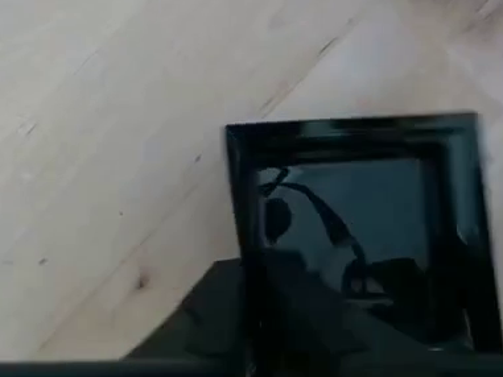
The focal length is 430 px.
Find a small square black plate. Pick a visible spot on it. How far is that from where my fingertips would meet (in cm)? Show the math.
Where the fingertips would meet: pixel (246, 265), depth ≈ 11.0 cm
Small square black plate: pixel (357, 189), depth ≈ 10.5 cm
Ahead = object depth - fingertip depth = 10.5 - 11.0 = -0.5 cm
Right of the fingertips ≈ 2.7 cm
Down from the fingertips ≈ -2.0 cm
Total distance = sqrt(ahead^2 + right^2 + down^2) = sqrt((-0.5)^2 + 2.7^2 + (-2.0)^2) = 3.4 cm
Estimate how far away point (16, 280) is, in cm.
11.2
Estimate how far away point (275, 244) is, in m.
0.104
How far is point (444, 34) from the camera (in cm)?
11.8
